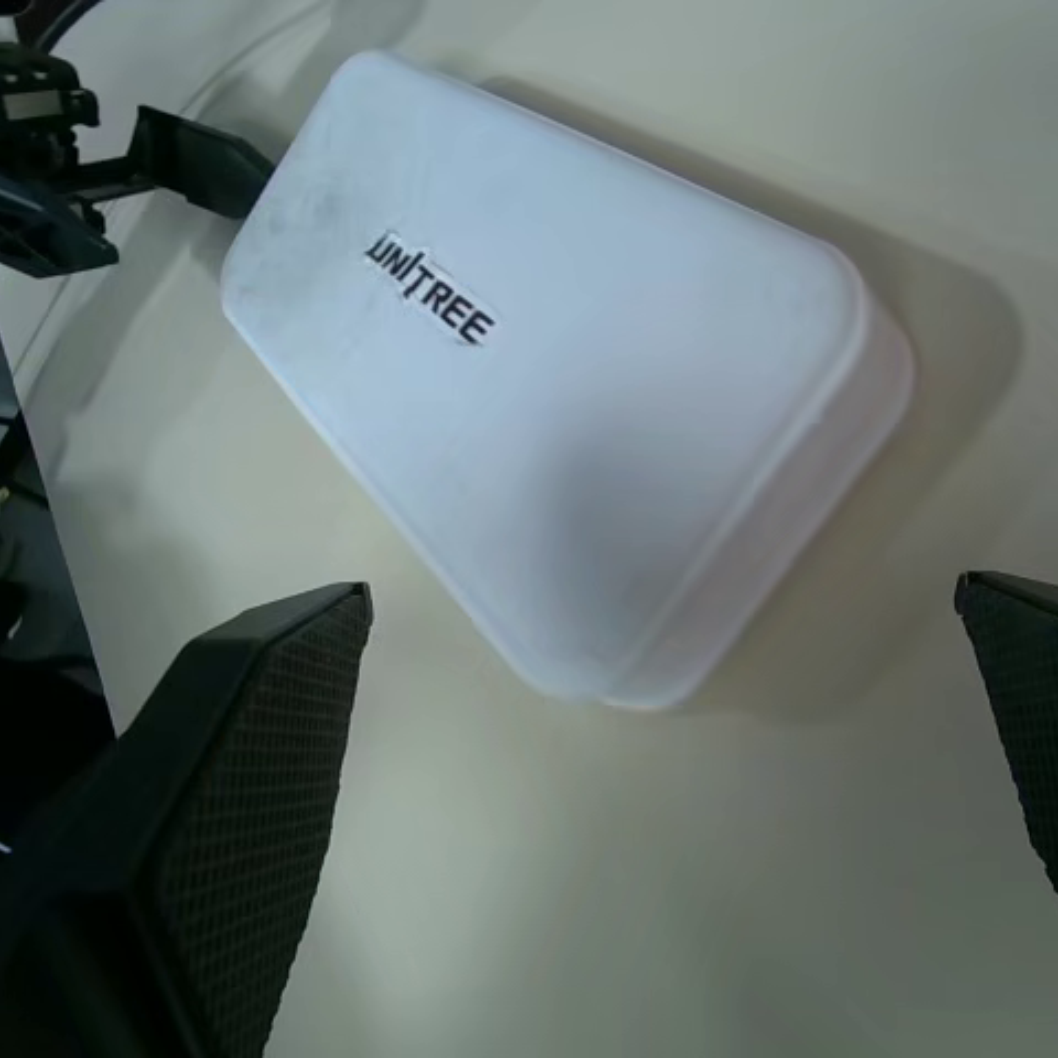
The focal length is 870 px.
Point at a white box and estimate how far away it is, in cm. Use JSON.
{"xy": [605, 384], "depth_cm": 14.3}
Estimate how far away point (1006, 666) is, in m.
0.091
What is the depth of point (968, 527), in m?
0.136
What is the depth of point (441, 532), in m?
0.157
